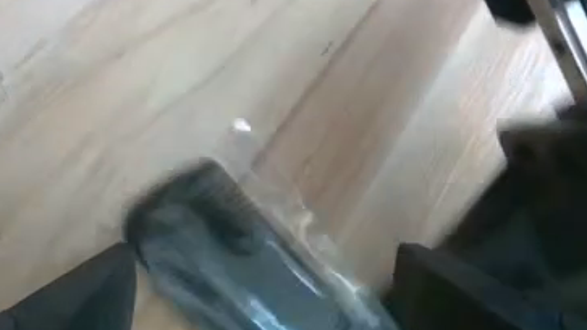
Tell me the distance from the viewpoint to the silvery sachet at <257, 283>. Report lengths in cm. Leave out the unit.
13.1
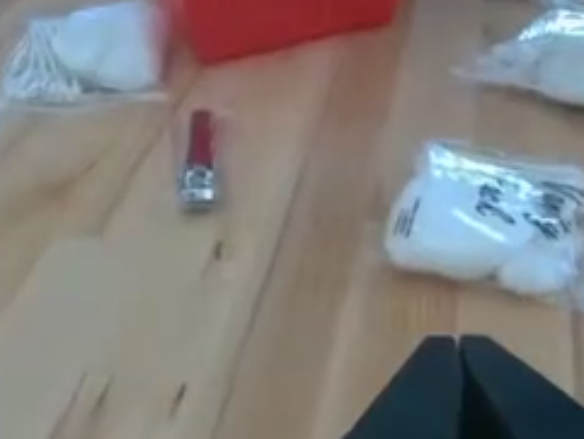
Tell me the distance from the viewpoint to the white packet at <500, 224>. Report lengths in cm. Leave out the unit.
30.9
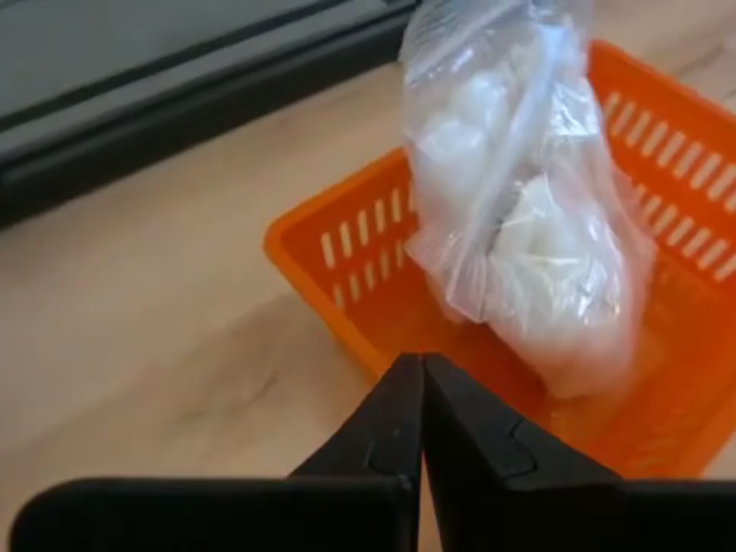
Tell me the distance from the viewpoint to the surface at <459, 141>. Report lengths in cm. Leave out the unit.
14.6
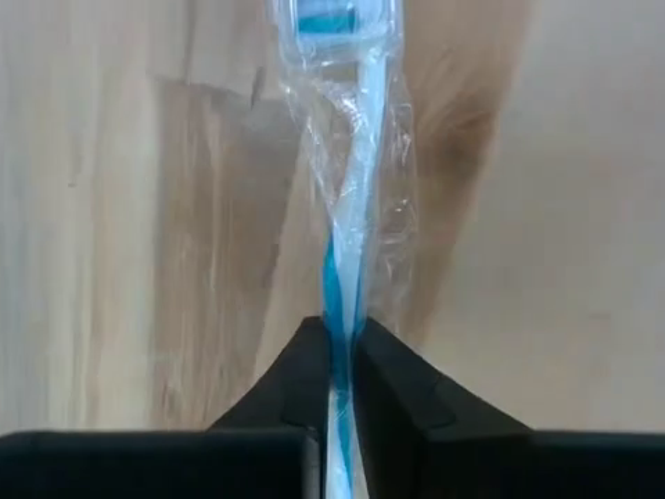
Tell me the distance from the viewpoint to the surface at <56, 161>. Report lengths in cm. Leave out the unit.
12.2
